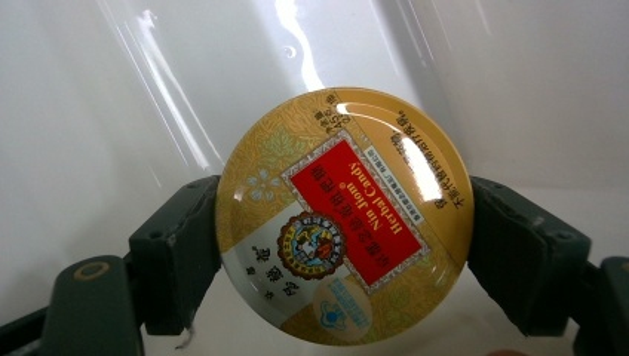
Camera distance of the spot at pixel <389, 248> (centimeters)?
8 centimeters.

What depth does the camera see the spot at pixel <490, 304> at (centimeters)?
20 centimeters.

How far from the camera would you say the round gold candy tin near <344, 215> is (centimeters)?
8 centimeters.

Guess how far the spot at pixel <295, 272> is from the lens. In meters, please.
0.09 meters.

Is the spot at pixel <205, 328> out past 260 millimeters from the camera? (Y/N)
N.

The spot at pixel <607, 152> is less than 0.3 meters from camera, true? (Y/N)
Y.

